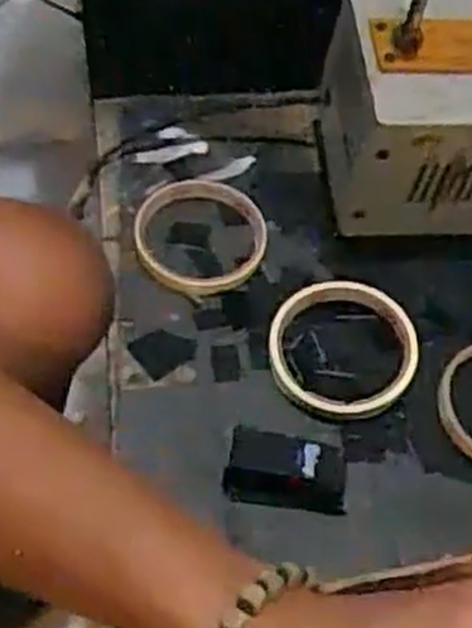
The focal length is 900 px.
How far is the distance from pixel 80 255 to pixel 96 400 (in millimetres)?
87

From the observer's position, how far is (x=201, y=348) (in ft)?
1.799

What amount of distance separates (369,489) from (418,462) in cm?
3.5

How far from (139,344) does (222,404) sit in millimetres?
64

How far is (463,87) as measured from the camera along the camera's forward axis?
52.1 cm

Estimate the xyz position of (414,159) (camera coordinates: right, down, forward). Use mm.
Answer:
(106, -91, 527)

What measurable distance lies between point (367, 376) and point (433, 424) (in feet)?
0.157

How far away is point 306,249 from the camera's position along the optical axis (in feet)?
1.948

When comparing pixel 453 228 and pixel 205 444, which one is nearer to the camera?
pixel 205 444

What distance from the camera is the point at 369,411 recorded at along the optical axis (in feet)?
1.716

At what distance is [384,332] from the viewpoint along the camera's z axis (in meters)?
0.550

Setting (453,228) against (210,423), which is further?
(453,228)

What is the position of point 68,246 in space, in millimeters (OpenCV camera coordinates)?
(-99, -40, 532)

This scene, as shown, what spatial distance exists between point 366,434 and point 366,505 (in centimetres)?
4.0

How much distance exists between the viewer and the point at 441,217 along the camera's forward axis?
1.899 ft

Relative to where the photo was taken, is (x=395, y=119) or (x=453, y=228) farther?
(x=453, y=228)

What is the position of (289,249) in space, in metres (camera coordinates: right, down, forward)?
(0.036, -0.043, 0.593)

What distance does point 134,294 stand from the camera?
56.2cm

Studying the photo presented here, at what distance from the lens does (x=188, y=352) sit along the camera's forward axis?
1.790ft

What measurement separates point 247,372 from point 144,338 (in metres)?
0.066

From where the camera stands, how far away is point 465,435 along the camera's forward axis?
0.529 meters
